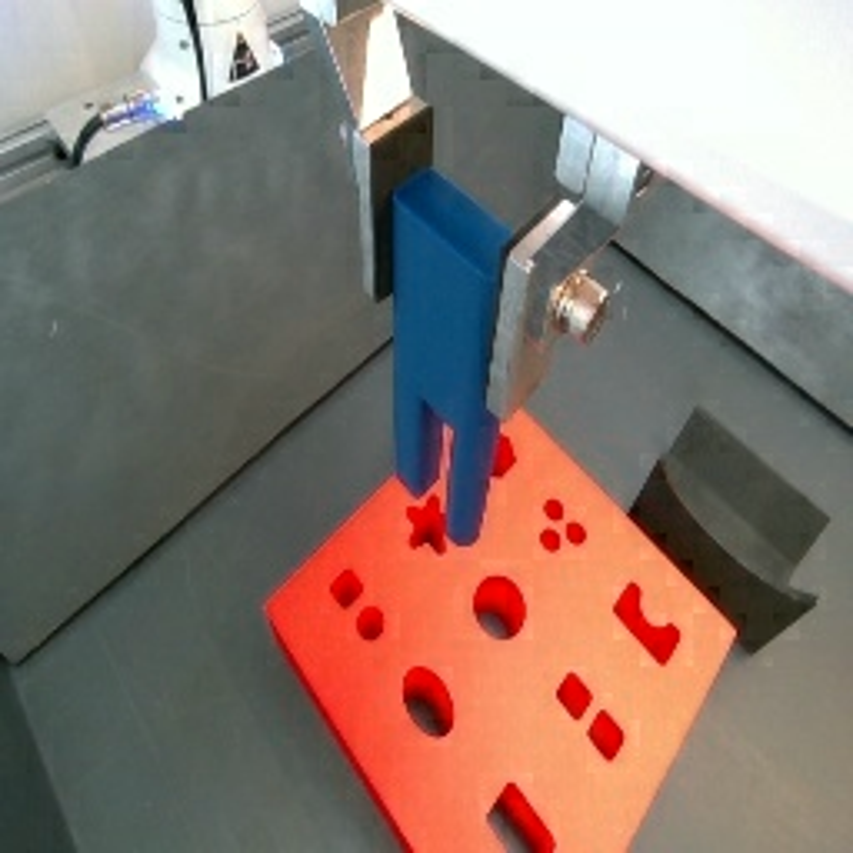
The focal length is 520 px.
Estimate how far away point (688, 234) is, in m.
0.551
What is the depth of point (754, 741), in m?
0.370
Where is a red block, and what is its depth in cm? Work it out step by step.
Position in the image: (538, 681)
Endpoints: (372, 791), (641, 537)
Size in pixels = √((641 − 372)² + (791 − 537)²) = 370 px
Actual size ≈ 23.0 cm
Distance = focal length × actual size ÷ size in pixels = 520 × 23.0 ÷ 370 = 32.3 cm
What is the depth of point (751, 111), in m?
0.062
